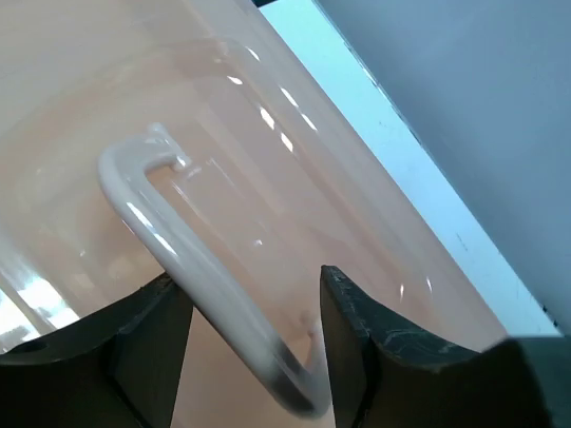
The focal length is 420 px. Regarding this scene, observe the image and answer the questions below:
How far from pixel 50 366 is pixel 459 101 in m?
0.610

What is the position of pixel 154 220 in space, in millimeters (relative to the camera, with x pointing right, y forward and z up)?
(-39, 122, -2)

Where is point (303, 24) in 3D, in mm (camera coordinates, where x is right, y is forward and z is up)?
(23, 545, 246)

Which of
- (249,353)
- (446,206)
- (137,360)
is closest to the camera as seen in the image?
(137,360)

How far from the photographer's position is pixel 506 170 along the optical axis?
0.587m

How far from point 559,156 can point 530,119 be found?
2.40 inches

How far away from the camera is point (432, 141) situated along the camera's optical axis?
63.0cm

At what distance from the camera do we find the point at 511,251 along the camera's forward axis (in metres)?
0.653

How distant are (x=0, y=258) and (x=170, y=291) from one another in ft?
0.390

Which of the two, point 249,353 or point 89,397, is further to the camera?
point 249,353

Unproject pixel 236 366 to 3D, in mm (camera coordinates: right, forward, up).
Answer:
(-26, 214, -80)

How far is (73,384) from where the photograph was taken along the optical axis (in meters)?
0.059

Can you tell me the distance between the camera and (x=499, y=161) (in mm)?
585

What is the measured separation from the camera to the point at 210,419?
0.200 metres

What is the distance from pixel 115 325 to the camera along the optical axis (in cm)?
8.7

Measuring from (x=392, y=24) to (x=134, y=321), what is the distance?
0.586 m

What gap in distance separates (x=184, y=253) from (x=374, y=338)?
6.2cm

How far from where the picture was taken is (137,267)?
213mm

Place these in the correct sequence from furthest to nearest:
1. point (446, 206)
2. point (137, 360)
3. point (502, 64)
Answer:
point (446, 206)
point (502, 64)
point (137, 360)

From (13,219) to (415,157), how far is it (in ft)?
1.630

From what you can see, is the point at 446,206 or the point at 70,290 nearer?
the point at 70,290

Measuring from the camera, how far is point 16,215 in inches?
7.55
